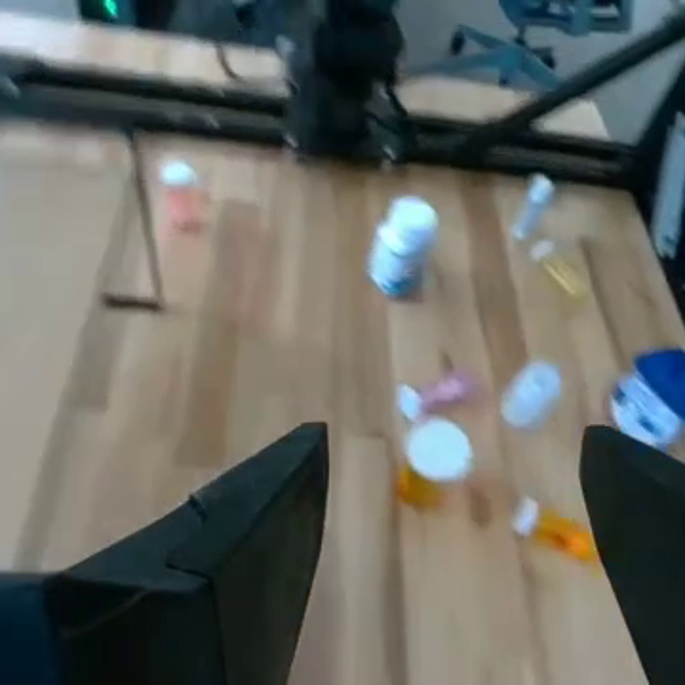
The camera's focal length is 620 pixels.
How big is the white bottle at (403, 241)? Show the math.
Real size ≈ 9.6 cm
Edge pixels: (386, 293), (418, 199)
Size in the image = sqrt((418 - 386)^2 + (293 - 199)^2) = 99 px
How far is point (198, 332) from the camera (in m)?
0.526
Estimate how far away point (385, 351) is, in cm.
55.4
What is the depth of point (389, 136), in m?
0.685
